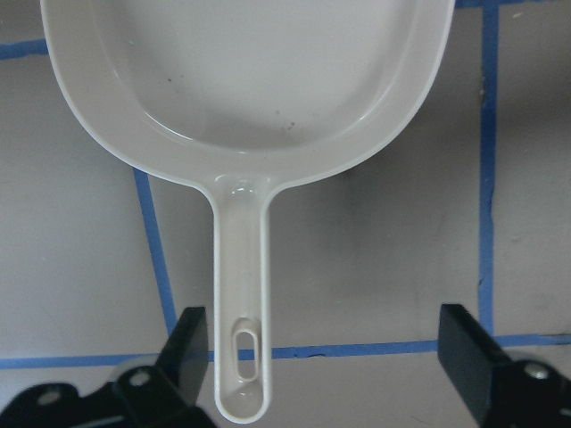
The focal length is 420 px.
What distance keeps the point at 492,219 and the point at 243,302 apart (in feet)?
0.59

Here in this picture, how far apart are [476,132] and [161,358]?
9.50 inches

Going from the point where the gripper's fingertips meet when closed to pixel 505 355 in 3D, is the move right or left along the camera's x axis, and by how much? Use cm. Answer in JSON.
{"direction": "right", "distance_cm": 4.5}

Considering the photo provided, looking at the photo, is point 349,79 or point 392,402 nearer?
point 349,79

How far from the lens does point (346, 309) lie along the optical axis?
0.31 metres

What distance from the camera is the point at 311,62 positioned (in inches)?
10.39

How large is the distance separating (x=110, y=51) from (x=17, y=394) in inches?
11.72

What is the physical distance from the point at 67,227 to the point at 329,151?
203 millimetres

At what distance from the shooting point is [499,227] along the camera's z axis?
0.942 feet

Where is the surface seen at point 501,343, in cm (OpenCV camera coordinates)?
(15.6, 9.8, 31.0)

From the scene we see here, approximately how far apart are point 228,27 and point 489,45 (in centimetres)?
16.2

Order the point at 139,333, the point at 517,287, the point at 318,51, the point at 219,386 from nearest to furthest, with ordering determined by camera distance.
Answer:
the point at 219,386 → the point at 318,51 → the point at 517,287 → the point at 139,333

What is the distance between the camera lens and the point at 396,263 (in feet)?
0.98

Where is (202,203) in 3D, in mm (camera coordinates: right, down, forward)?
(-64, -6, 297)

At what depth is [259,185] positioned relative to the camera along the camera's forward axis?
0.743ft

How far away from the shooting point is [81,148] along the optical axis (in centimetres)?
29.2

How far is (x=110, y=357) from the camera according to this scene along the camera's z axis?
337 mm

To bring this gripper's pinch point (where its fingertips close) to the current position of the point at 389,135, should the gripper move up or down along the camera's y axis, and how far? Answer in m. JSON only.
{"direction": "up", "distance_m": 0.082}

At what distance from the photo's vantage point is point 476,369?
115mm

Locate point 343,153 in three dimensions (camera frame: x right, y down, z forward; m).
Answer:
(0.030, -0.035, 0.248)

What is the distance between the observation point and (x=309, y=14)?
257mm

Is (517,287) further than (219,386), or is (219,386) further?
(517,287)

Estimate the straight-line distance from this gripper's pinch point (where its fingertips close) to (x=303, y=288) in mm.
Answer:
151

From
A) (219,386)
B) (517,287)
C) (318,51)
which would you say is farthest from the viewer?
(517,287)

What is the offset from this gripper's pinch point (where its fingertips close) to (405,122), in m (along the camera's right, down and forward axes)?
(0.052, -0.089, 0.076)

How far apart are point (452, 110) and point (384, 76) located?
5.0 cm

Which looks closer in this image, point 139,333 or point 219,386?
point 219,386
